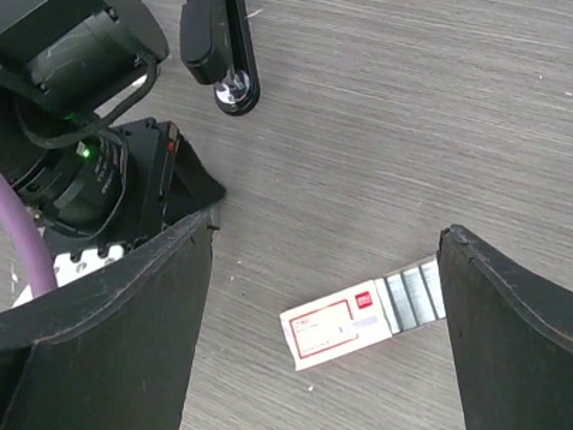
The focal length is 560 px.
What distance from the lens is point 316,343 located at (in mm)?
368

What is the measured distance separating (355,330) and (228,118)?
192 mm

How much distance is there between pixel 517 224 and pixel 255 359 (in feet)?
0.649

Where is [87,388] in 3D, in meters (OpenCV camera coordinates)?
(-0.027, 0.024, 0.081)

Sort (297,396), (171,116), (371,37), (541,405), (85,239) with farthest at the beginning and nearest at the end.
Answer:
(171,116) → (371,37) → (297,396) → (85,239) → (541,405)

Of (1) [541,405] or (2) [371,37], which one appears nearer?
(1) [541,405]

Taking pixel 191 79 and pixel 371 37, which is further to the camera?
pixel 191 79

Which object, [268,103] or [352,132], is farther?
[268,103]

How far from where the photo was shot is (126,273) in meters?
0.106

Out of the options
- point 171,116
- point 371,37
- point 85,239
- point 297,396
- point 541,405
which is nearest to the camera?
point 541,405

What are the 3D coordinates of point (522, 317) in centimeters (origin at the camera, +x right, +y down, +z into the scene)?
(3.6, 1.6, 8.3)

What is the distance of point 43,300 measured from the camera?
95mm

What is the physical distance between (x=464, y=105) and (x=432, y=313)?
14.3cm

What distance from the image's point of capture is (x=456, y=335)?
0.128m

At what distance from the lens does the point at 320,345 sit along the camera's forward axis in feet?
1.201

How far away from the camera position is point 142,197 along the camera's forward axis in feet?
1.021

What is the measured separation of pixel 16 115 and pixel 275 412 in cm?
24.6

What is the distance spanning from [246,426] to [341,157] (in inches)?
7.64

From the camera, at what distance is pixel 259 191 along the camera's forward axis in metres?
0.416

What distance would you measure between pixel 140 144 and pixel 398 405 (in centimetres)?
22.5

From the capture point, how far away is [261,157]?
0.421 m

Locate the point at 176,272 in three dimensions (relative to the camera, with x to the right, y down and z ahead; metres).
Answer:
(-0.023, 0.012, 0.122)

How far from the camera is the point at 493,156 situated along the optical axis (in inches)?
14.17
